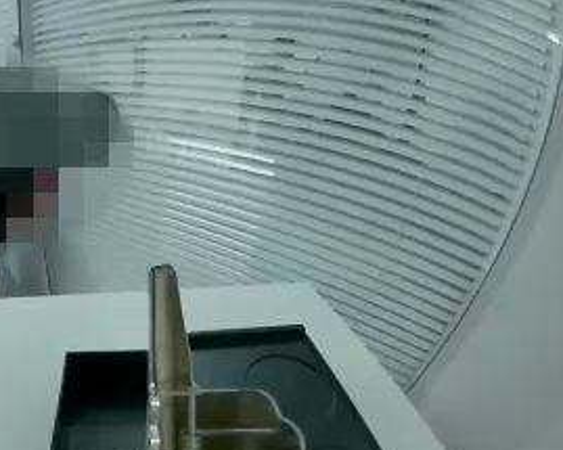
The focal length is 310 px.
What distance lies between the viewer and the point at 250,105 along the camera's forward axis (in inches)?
22.87

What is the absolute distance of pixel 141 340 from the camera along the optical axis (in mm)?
349

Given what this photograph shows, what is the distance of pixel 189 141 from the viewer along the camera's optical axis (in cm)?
62.6

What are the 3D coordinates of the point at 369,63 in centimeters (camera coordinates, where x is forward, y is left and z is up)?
(52.3, -14.8, 25.1)

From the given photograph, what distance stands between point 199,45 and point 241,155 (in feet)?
0.723

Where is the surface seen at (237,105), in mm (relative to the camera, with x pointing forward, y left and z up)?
(586, 70, 218)

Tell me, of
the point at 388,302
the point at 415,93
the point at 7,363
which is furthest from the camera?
the point at 388,302

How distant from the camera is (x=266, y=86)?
1.852 ft

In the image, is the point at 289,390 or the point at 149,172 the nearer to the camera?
the point at 289,390

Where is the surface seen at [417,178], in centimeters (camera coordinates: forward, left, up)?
(56.5, -22.6, 7.9)

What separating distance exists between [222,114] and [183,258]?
1.075 ft

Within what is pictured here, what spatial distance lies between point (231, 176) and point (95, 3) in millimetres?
492

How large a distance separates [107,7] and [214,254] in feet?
1.925

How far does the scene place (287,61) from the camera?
545mm

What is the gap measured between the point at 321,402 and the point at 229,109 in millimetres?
507

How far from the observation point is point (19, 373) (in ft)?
0.766

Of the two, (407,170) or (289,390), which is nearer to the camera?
(289,390)

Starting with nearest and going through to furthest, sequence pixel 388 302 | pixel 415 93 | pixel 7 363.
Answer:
pixel 7 363 < pixel 415 93 < pixel 388 302

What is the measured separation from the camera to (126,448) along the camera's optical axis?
216 millimetres

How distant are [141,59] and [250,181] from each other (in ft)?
1.097

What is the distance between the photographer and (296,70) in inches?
21.54

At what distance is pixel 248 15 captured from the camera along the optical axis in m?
0.532

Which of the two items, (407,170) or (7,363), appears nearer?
(7,363)
